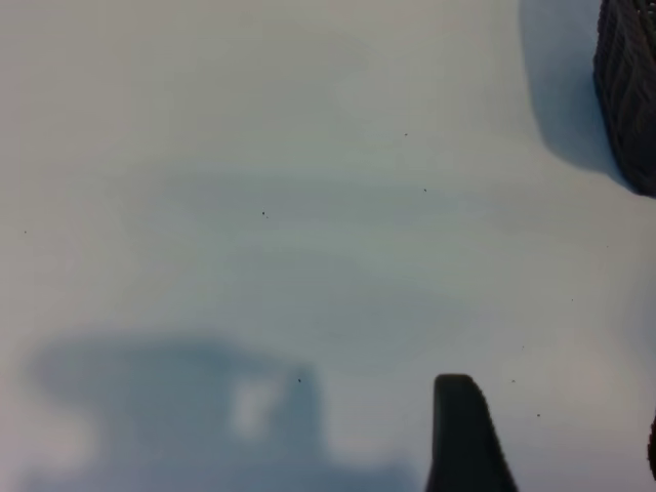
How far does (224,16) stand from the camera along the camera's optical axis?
37.3 cm

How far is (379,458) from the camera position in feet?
0.781

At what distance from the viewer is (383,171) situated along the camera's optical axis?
1.041ft

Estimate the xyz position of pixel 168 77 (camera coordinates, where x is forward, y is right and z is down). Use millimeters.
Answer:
(341, -106, -99)

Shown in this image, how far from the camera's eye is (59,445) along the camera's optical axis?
0.759 feet

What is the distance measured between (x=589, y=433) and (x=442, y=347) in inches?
3.02

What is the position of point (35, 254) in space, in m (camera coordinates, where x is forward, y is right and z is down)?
(0.274, -0.154, 0.011)

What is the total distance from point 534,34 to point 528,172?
0.129 m

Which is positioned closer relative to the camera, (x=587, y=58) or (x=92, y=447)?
(x=92, y=447)

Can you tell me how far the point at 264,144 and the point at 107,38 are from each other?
0.446 feet

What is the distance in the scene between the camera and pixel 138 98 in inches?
13.01

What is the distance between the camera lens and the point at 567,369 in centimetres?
26.5

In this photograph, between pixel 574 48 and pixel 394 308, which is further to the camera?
pixel 574 48

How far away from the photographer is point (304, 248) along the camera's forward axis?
0.288 metres

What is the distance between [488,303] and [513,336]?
0.066 feet

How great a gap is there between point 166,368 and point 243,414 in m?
0.043

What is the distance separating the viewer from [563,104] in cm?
35.7

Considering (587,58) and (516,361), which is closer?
(516,361)

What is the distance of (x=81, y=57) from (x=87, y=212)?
11.9 centimetres

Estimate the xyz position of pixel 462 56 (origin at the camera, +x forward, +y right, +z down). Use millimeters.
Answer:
(372, 89, -123)

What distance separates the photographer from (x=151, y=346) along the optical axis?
0.837 feet
